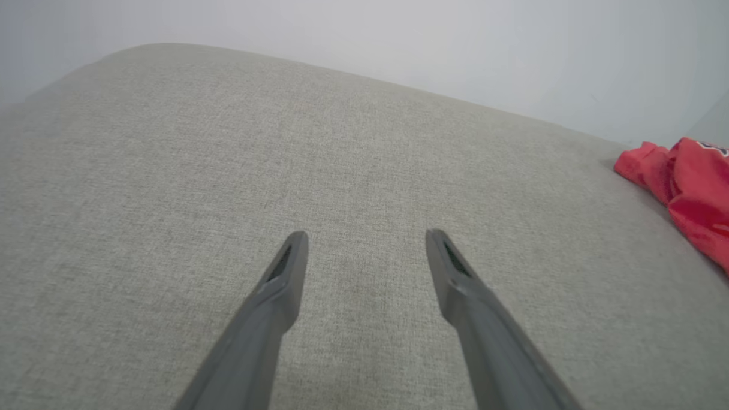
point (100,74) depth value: 0.285 meters
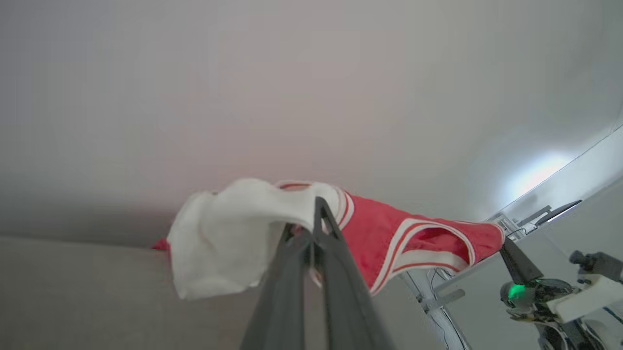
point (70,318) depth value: 0.187 meters
